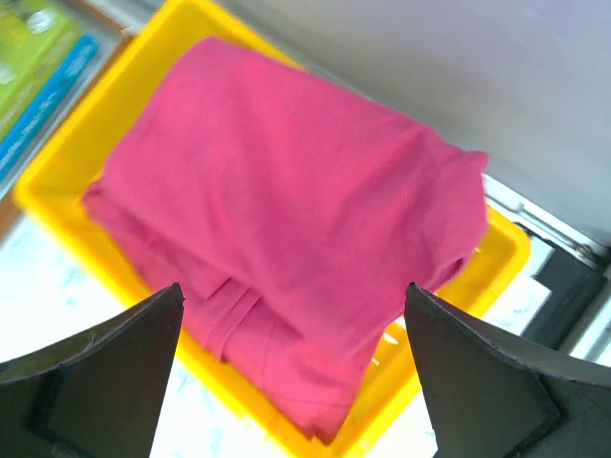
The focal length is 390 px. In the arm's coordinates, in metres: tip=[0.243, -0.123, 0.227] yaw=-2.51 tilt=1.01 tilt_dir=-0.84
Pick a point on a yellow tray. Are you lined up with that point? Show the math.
Yellow tray: at (51, 186)
Going straight down, the gripper lands at: (323, 296)
Error right in the image ≈ -0.259 m
Error up in the image ≈ 0.104 m
Image right, in the arm's axes = (cos(yaw), sin(yaw)) = (cos(-2.51), sin(-2.51)) = (-0.807, -0.590)
Image up, in the arm's axes = (-sin(yaw), cos(yaw)) = (0.590, -0.807)
Move = error right × image right + error up × image up = -0.259 × (-0.807, -0.590) + 0.104 × (0.590, -0.807) = (0.270, 0.069) m
New position = tip + move = (0.243, -0.123) + (0.270, 0.069) = (0.513, -0.054) m
Length of the move = √(0.270² + 0.069²) = 0.279 m
Lined up (within 0.02 m)? 0.279 ≥ 0.02, so no
